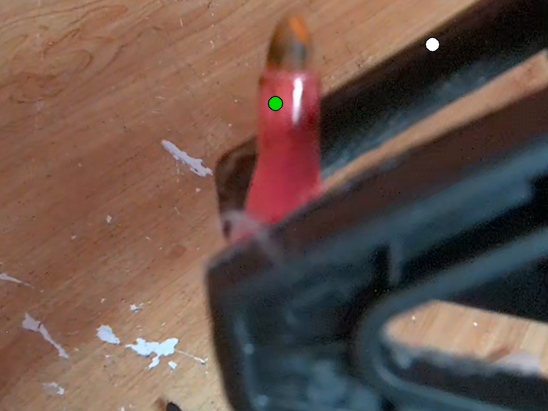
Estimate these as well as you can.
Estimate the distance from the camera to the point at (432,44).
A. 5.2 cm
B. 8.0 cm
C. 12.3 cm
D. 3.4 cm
B
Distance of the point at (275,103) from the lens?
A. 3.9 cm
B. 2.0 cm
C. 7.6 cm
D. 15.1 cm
C
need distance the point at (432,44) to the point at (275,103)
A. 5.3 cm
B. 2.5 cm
B
